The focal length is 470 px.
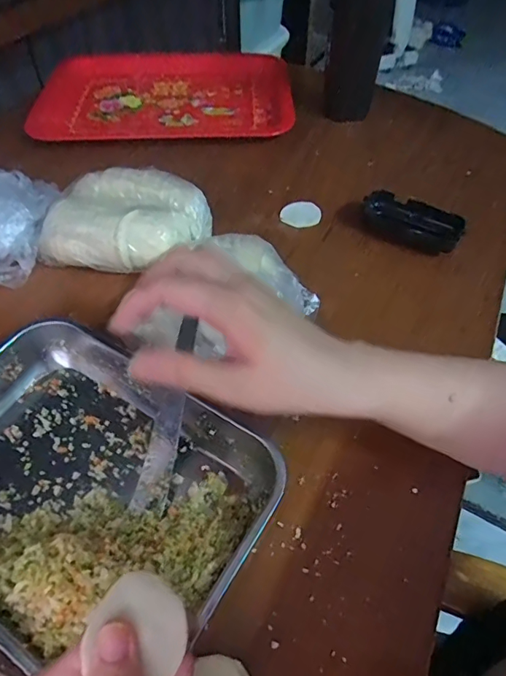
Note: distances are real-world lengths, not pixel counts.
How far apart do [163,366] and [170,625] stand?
12.8 centimetres

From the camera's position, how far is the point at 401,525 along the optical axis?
33.4 cm

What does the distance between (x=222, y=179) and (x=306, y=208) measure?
119 millimetres

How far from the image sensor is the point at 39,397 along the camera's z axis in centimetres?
39.3

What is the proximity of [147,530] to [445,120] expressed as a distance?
0.678 metres

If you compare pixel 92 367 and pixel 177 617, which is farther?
pixel 92 367

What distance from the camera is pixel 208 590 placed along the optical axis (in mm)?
278

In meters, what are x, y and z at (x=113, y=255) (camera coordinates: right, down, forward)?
(-0.138, -0.082, 0.462)

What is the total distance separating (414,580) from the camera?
0.312 m

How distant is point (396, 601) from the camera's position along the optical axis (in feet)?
0.998

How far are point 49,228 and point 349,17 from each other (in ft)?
1.610

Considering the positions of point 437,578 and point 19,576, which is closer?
point 19,576

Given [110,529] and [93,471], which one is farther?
[93,471]

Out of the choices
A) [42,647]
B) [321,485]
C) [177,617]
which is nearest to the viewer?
[177,617]

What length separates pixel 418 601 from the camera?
304mm

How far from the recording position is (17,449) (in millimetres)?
364

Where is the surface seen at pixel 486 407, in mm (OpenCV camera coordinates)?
(158, 47, 315)

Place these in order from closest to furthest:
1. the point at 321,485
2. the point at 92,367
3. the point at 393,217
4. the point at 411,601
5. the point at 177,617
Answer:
the point at 177,617 → the point at 411,601 → the point at 321,485 → the point at 92,367 → the point at 393,217

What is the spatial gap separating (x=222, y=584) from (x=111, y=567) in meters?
0.067

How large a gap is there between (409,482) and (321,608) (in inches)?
4.37

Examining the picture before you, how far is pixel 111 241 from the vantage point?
457 mm

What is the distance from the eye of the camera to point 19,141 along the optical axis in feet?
2.092

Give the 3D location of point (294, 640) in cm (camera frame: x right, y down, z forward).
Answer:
(2.6, 18.8, 28.9)
